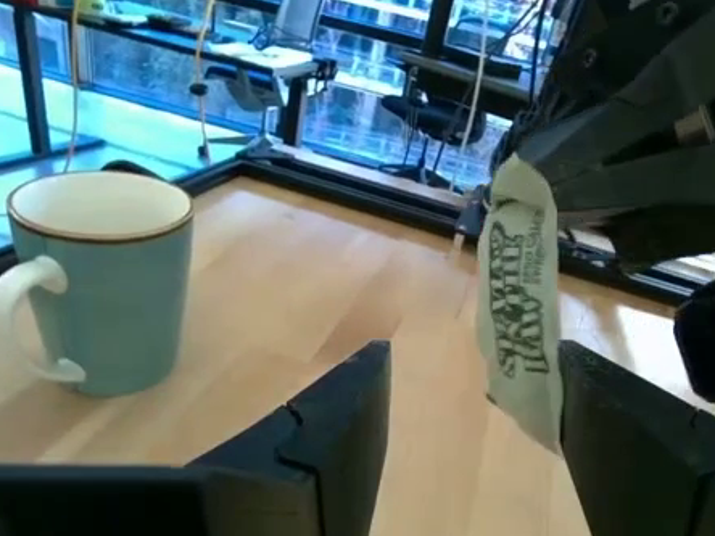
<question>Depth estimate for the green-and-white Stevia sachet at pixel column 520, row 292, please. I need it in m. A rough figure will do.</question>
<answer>0.11 m</answer>
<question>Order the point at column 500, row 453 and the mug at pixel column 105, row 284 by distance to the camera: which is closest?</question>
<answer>The mug at pixel column 105, row 284</answer>
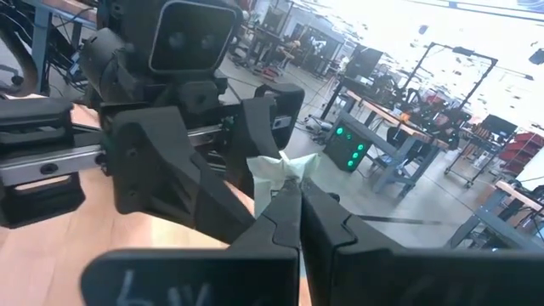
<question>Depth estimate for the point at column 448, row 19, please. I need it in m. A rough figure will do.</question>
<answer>4.06 m</answer>
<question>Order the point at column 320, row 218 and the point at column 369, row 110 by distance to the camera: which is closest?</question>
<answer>The point at column 320, row 218</answer>
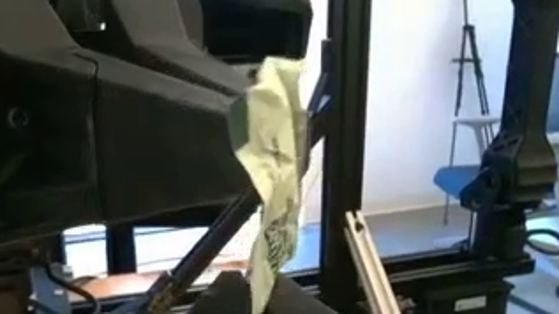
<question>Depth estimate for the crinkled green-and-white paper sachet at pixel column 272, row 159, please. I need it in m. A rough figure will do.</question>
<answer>0.09 m</answer>
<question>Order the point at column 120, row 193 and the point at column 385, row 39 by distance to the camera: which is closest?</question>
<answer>The point at column 120, row 193</answer>
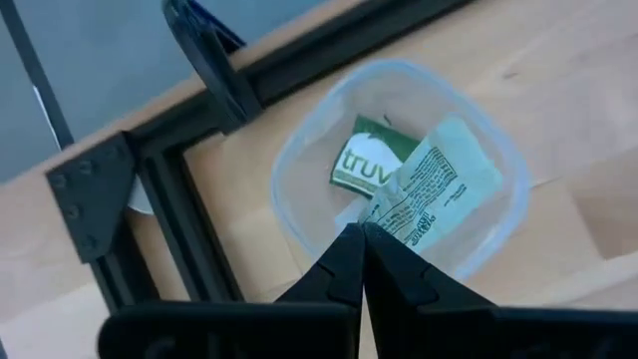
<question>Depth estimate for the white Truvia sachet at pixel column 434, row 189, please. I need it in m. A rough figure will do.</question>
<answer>0.12 m</answer>
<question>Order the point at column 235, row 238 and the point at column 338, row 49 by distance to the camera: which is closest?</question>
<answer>The point at column 338, row 49</answer>
